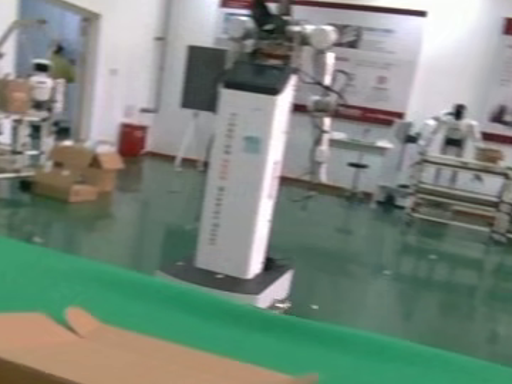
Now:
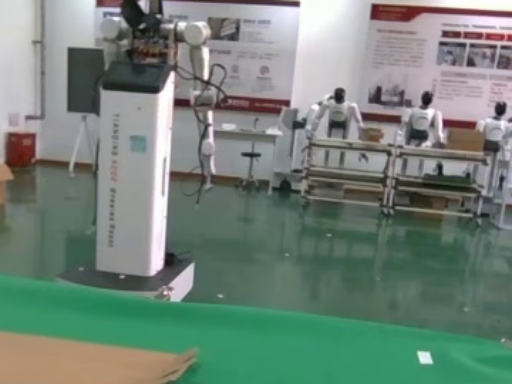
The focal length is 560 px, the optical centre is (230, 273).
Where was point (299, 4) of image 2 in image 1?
[426, 15]
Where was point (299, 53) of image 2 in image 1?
[420, 65]
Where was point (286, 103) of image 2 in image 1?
[400, 115]
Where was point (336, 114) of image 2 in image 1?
[453, 131]
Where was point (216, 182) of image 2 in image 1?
[319, 190]
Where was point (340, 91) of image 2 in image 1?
[460, 108]
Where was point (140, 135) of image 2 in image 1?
[254, 136]
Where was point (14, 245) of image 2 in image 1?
[117, 232]
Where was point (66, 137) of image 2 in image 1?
[176, 132]
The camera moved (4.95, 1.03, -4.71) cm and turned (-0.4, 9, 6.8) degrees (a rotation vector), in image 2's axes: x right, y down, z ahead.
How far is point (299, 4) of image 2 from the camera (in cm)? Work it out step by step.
In image 1: (426, 15)
Lens distortion: small
Corrected for the turn = (426, 15) rotated by (0.4, -9, -6.8) degrees = (302, 4)
Shift in x = 302 - 299 = 3 px, too small to triangulate
Depth by eye ≈ 626.5 cm
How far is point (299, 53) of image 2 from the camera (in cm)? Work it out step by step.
In image 1: (420, 65)
Lens distortion: small
Corrected for the turn = (420, 65) rotated by (0.4, -9, -6.8) degrees = (302, 53)
Shift in x = 302 - 299 = 3 px, too small to triangulate
Depth by eye ≈ 639.5 cm
